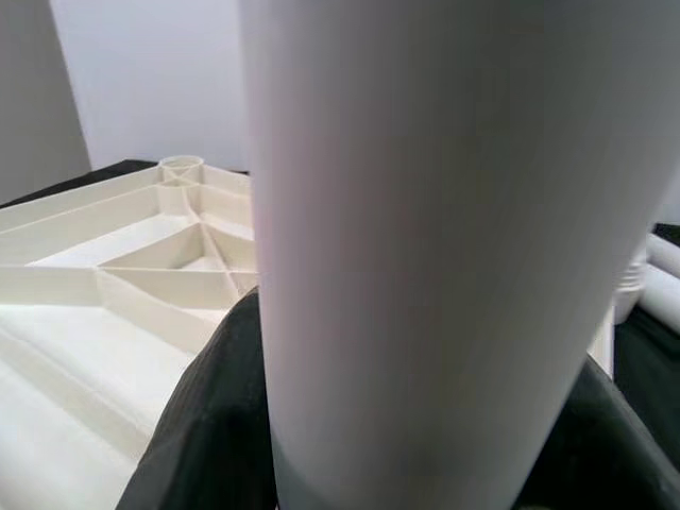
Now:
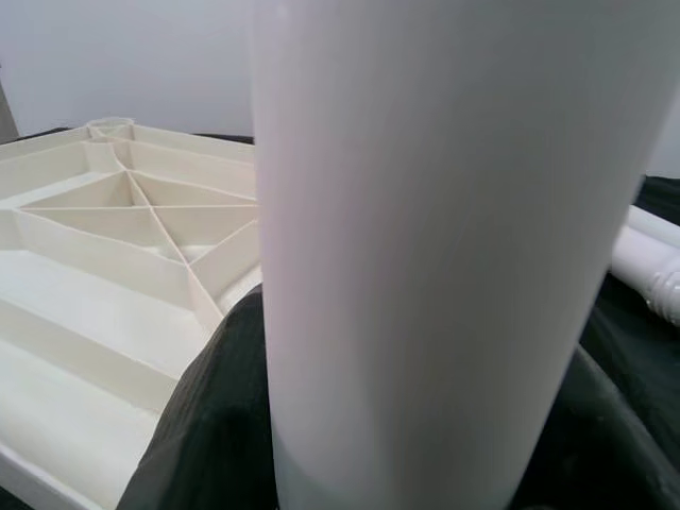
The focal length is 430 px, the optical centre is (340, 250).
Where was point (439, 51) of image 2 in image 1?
out of view
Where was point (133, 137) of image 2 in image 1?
[202, 180]
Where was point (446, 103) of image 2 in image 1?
out of view
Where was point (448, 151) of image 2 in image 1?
out of view
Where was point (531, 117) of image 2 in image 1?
out of view
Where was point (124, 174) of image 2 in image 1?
[198, 227]
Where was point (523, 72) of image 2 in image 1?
out of view
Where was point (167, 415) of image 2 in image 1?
on the gripper
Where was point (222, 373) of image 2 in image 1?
on the gripper
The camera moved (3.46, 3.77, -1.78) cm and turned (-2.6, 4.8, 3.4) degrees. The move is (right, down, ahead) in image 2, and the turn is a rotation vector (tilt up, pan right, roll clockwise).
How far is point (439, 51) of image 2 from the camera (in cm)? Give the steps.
Match in image 1: out of view, so can't triangulate
Depth by eye ≈ 3.8 cm
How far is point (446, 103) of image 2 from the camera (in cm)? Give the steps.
Match in image 1: out of view, so can't triangulate
Depth by eye ≈ 4.0 cm
